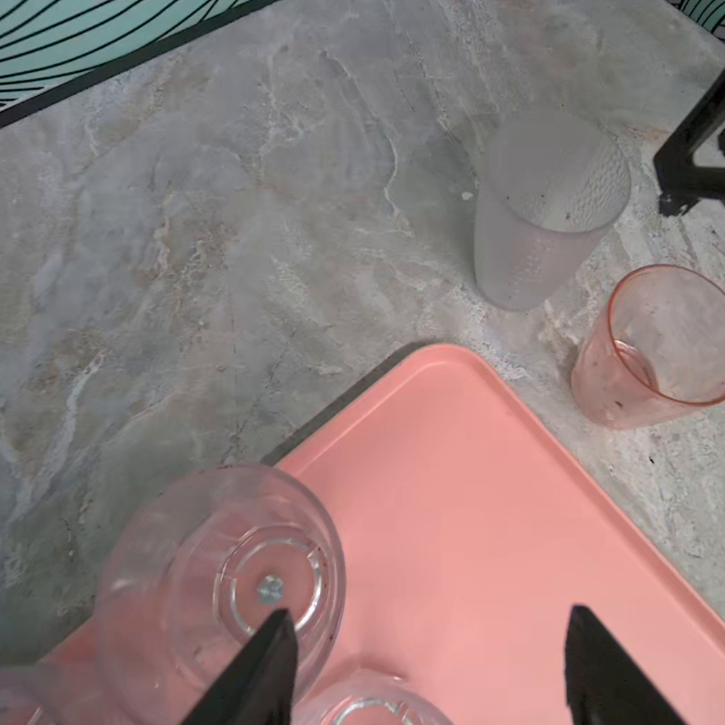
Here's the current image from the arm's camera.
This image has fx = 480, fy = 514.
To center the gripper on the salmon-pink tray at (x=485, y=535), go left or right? I'm going with right.
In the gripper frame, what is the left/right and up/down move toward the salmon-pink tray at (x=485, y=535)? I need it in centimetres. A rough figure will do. Go 3 cm right and 12 cm down.
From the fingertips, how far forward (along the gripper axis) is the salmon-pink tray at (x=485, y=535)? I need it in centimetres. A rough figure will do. Estimated 13 cm.
